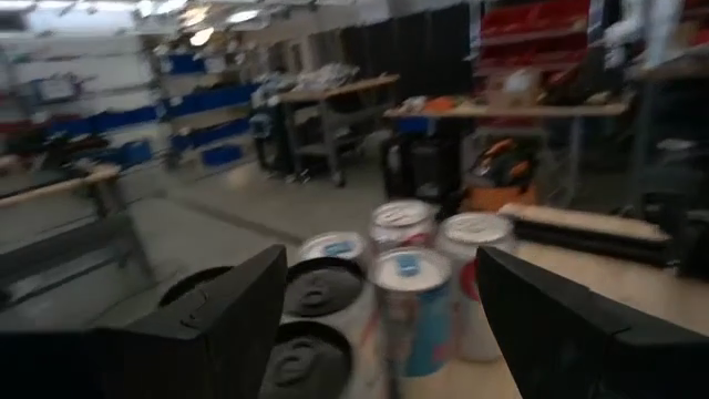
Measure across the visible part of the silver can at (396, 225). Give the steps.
Physical size ≈ 5.9 cm
Edge pixels: (370, 228), (433, 221)
Apparent size = √((433 - 370)² + (228 - 221)²) = 63 px
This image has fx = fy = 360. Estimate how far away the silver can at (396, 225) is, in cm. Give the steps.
Depth = focal length × physical size / apparent size = 360 × 5.9 / 63 = 33.7 cm
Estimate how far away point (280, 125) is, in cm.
409.1
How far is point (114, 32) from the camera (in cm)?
422.0
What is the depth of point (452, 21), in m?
4.173
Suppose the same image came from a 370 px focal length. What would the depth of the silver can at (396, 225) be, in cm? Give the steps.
Depth = focal length × physical size / apparent size = 370 × 5.9 / 63 = 34.7 cm
